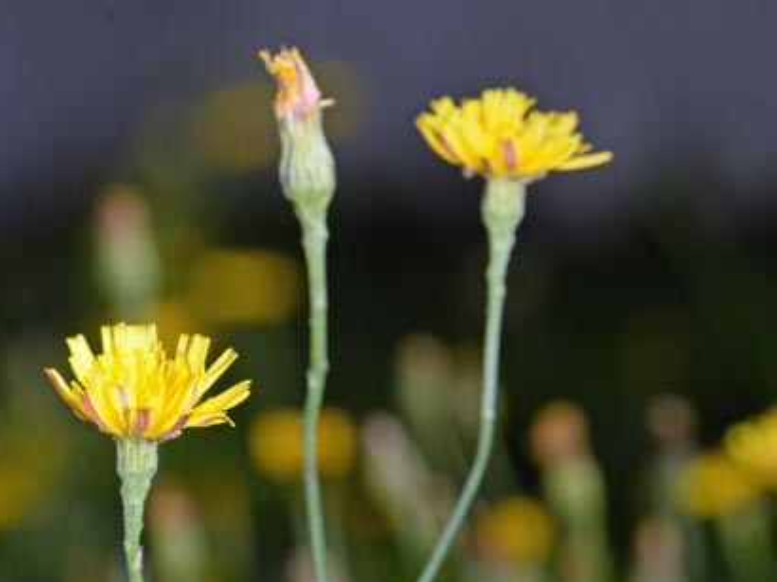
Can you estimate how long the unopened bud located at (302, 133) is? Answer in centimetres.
about 2.0 centimetres
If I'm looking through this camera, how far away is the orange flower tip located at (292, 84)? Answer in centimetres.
about 36.1 centimetres
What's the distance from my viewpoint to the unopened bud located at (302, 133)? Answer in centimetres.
about 36.0 centimetres
